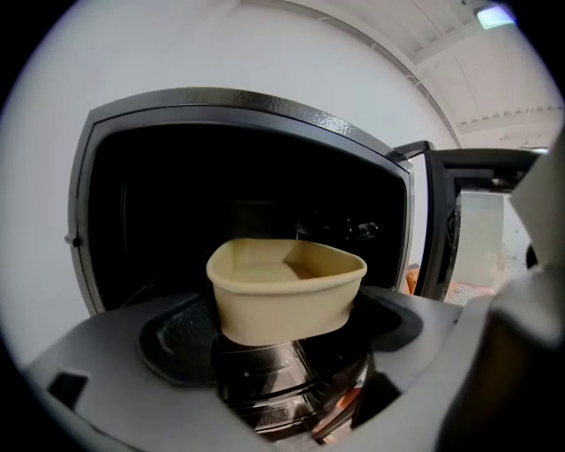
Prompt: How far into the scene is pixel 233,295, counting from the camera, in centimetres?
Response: I'd estimate 6.5 centimetres.

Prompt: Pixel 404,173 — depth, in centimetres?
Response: 13.6 centimetres from the camera.

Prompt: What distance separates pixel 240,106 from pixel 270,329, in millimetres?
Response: About 149 millimetres apart.

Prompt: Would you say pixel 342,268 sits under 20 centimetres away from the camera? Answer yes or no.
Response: yes

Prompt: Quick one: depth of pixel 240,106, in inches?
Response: Pixel 240,106 sits about 2.8 inches away.

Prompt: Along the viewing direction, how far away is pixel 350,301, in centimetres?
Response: It's about 8.2 centimetres away.

